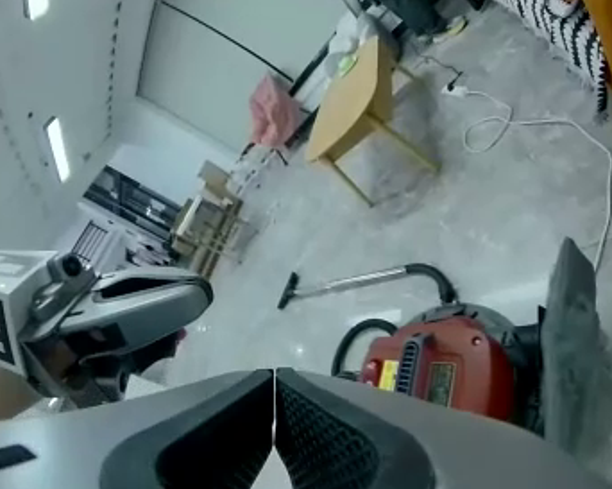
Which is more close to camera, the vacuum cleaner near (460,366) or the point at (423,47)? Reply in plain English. Between the vacuum cleaner near (460,366) and the point at (423,47), the lens is nearest to the vacuum cleaner near (460,366).
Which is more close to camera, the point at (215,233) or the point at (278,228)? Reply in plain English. Between the point at (215,233) and the point at (278,228), the lens is nearest to the point at (278,228).
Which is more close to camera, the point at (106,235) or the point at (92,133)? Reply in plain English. Between the point at (106,235) and the point at (92,133), the lens is nearest to the point at (92,133).
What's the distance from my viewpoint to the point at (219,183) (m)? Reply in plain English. Seen from the camera, the point at (219,183) lies at a depth of 4.80 m.
